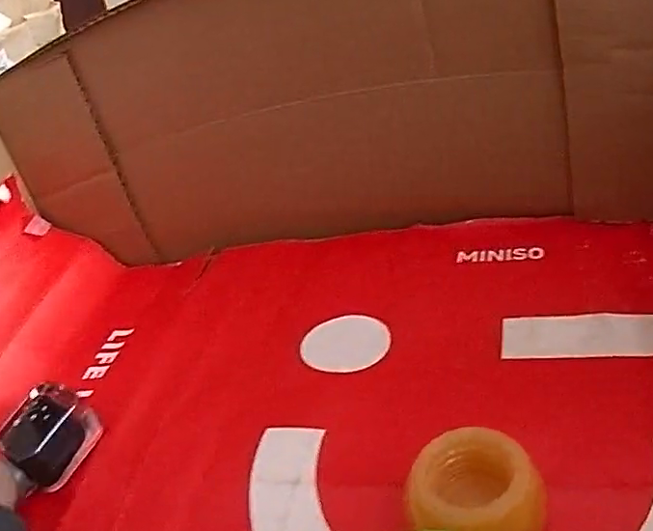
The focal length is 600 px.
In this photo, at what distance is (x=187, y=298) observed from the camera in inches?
10.80

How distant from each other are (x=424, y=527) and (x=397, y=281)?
4.99 inches

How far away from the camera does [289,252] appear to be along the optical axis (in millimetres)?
280

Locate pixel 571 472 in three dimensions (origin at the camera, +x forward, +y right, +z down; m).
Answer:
(0.141, 0.066, 0.053)

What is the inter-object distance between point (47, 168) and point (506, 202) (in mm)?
237

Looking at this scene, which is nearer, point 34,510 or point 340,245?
point 34,510

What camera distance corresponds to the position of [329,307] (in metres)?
0.234

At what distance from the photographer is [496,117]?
228 mm

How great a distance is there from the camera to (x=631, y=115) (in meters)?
0.207

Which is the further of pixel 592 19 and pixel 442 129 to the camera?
pixel 442 129

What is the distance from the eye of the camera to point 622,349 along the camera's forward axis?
0.175 metres

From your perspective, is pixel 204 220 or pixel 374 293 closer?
pixel 374 293

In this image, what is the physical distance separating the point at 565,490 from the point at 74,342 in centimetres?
23.6

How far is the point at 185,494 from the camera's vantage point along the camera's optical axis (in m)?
0.169

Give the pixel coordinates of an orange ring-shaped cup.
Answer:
(476, 495)

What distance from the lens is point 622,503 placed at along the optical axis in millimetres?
127

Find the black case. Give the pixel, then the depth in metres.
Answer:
(48, 437), 0.189 metres

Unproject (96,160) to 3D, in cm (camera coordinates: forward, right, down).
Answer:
(29.1, -11.8, -6.1)

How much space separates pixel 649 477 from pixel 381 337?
0.347ft
